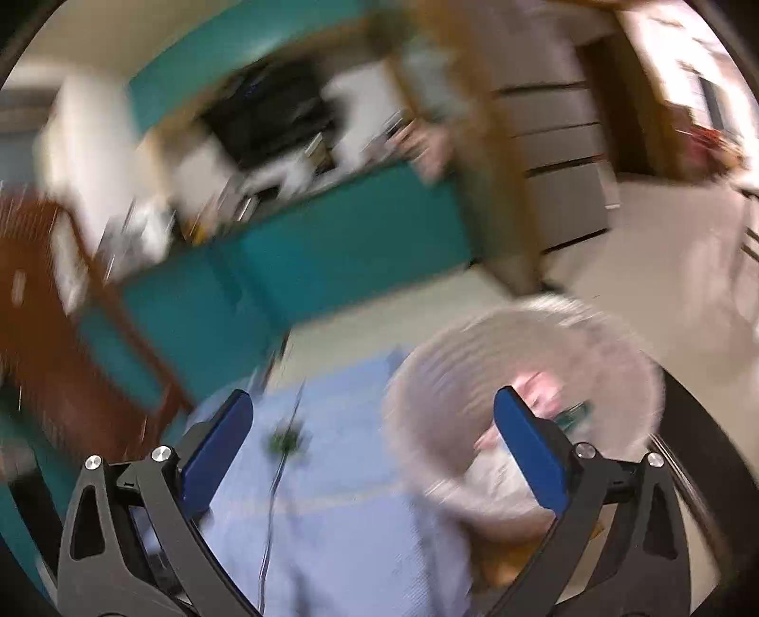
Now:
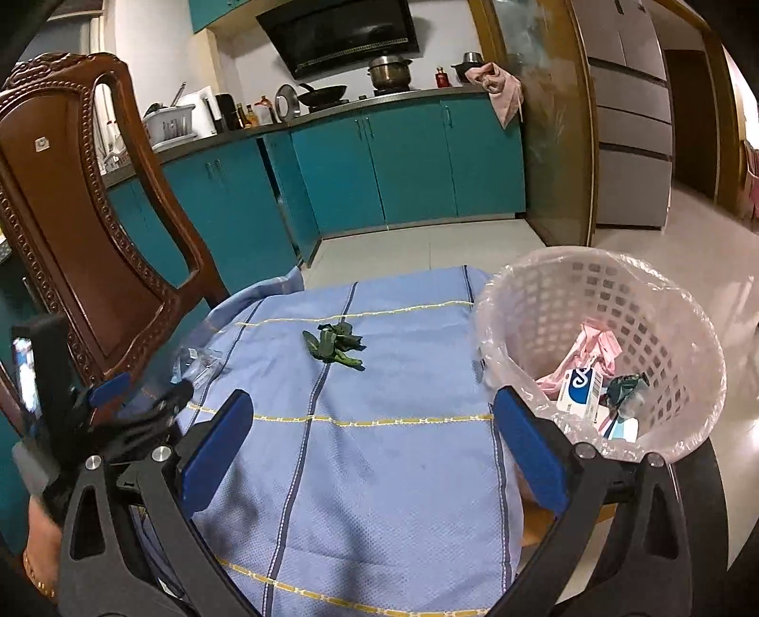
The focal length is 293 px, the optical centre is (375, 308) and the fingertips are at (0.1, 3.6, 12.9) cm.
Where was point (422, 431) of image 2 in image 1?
[357, 505]
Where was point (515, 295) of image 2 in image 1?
[431, 375]
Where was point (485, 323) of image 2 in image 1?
[392, 424]
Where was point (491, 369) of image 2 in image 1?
[399, 465]
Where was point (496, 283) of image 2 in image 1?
[399, 378]
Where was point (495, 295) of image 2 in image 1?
[401, 391]
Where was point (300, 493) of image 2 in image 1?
[271, 565]
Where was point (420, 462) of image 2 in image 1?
[357, 530]
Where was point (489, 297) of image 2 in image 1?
[395, 395]
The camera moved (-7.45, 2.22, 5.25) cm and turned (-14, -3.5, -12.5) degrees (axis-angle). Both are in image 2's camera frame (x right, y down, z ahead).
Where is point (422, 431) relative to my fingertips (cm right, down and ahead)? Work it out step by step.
Same point in image 1: (357, 505)
Lens distortion: too large to triangulate
Depth ≈ 22.0 cm
Right of the camera ≈ 3.8 cm
Down from the camera ≈ 10.0 cm
From the fingertips = (right, down, depth) − fingertips = (3.8, 10.0, 22.0) − (0.1, 3.6, 12.9) = (3.7, 6.4, 9.1) cm
Between the fingers? no
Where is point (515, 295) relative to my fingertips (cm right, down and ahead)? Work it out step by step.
Same point in image 1: (431, 375)
Lens distortion: too large to triangulate
Depth ≈ 29.3 cm
Right of the camera ≈ 15.3 cm
Down from the camera ≈ -1.3 cm
From the fingertips = (right, down, depth) − fingertips = (15.3, -1.3, 29.3) − (0.1, 3.6, 12.9) = (15.2, -4.9, 16.4) cm
Between the fingers? no
